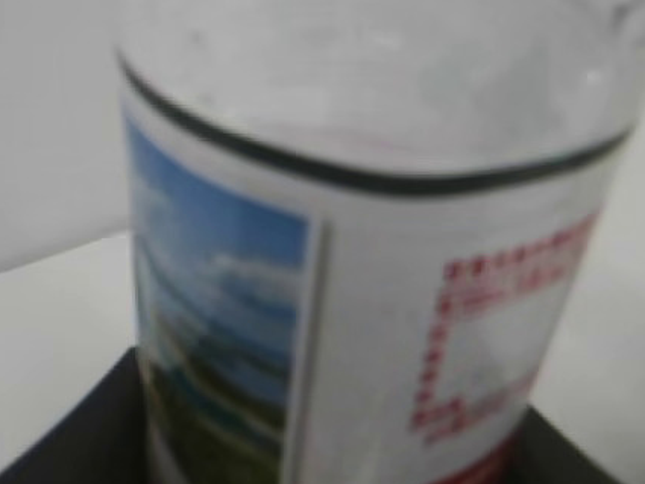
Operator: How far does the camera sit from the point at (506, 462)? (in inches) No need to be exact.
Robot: approx. 4in
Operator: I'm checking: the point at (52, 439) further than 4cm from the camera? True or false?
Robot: true
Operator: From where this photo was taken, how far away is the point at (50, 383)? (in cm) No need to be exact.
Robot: approx. 30cm
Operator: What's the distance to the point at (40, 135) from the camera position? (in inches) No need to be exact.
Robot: approx. 15in
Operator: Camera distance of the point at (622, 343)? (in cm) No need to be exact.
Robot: approx. 32cm
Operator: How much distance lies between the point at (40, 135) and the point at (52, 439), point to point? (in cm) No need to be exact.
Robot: approx. 31cm
